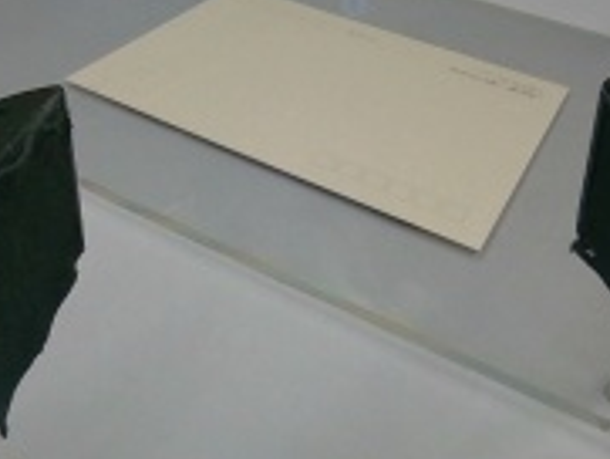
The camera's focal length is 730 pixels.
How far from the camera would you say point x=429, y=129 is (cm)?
30.5 centimeters

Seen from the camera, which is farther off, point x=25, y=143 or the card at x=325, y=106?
the card at x=325, y=106

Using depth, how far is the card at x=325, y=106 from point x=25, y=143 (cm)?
23.4 centimeters

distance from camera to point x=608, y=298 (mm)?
239 millimeters

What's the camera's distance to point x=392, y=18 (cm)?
38.8 centimeters

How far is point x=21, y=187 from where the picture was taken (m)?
0.084 meters

